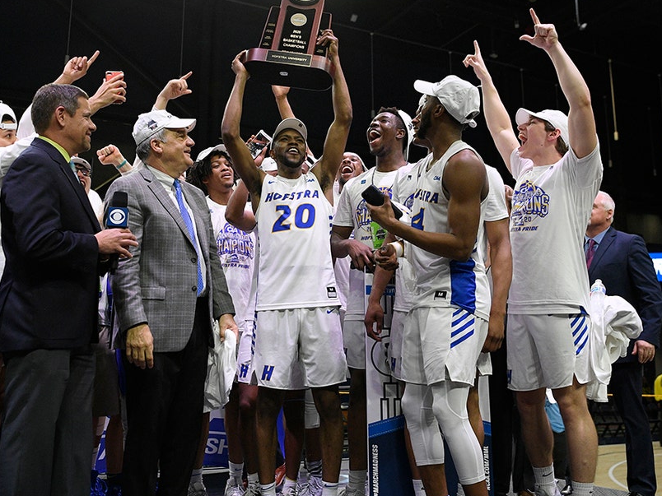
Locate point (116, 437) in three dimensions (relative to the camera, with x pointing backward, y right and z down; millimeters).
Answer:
(-3564, -1141, 1008)

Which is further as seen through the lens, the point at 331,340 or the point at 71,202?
the point at 331,340

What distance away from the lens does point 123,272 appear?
2.67 metres

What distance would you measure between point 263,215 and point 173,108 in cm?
604

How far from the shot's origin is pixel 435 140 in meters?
2.98

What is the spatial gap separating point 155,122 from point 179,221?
521mm

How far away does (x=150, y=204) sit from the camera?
2832mm

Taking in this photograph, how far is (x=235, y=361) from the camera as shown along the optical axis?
3136 millimetres

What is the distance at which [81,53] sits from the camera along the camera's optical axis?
27.3 ft

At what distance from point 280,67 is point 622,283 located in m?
2.44

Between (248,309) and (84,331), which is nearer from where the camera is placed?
(84,331)

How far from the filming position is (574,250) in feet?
11.0

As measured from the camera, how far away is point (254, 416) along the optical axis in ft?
12.1

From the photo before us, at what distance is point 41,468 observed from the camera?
7.56ft

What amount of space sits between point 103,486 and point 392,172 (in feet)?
8.22

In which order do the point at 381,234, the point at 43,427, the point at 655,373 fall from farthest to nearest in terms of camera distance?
the point at 655,373 → the point at 381,234 → the point at 43,427

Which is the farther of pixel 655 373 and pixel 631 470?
pixel 655 373

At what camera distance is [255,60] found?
348 cm

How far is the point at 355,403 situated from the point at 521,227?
4.14 ft

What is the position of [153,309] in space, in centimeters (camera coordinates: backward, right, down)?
(-274, -72, 25)

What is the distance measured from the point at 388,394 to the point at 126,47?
271 inches

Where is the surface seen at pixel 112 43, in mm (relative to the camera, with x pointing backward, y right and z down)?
(-8572, -2817, -2643)

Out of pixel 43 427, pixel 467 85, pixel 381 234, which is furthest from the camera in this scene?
pixel 381 234
